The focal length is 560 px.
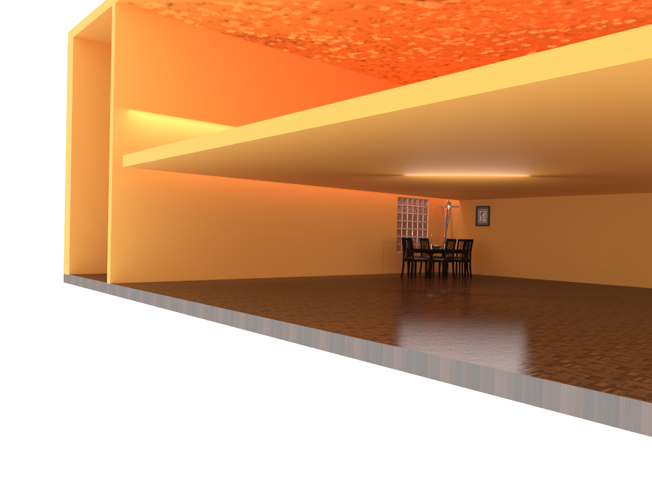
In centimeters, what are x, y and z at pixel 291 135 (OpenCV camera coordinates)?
(-32, -101, 523)

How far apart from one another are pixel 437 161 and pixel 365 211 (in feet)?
17.1

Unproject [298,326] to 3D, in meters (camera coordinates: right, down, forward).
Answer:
(-0.24, 0.72, 4.96)

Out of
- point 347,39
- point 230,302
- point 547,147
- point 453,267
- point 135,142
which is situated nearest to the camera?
point 547,147

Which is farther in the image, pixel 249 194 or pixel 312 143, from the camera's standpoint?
pixel 249 194

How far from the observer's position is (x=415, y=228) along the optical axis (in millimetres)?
12997

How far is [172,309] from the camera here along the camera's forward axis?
270 inches

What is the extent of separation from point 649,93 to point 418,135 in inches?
77.7

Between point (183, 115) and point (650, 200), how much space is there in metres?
8.32

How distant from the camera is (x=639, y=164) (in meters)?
6.59

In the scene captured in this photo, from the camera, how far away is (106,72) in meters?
10.3

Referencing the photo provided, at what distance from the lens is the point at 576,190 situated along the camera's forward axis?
10.1m

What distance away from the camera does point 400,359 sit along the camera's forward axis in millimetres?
4054

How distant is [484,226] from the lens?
42.0ft

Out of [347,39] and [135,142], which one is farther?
[347,39]

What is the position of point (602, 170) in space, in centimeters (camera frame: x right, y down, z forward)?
(352, -94, 719)

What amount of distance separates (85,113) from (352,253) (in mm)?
5720

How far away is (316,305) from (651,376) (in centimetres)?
369

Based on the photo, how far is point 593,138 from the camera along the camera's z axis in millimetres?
5018

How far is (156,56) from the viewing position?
8860 millimetres

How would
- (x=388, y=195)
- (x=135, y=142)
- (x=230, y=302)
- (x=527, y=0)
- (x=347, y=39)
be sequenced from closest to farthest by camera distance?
(x=230, y=302) → (x=527, y=0) → (x=135, y=142) → (x=347, y=39) → (x=388, y=195)

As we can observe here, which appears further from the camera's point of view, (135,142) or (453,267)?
(453,267)

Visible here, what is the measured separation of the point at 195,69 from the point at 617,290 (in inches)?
314
